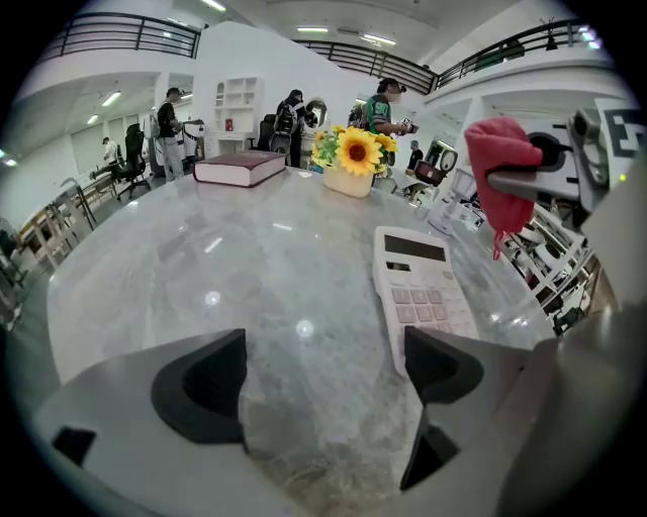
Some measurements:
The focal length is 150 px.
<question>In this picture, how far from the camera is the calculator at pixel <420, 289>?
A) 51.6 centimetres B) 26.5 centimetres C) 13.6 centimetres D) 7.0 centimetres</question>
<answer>C</answer>
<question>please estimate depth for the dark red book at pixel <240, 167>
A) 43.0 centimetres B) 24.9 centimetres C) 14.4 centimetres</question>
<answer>B</answer>
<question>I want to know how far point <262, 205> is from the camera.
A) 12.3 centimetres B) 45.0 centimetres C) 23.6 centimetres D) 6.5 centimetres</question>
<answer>C</answer>
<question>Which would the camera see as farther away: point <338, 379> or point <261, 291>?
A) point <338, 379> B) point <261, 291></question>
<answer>B</answer>
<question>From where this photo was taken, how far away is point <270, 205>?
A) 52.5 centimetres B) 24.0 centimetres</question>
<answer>B</answer>
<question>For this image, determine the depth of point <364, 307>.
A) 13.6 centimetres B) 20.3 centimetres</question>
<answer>A</answer>
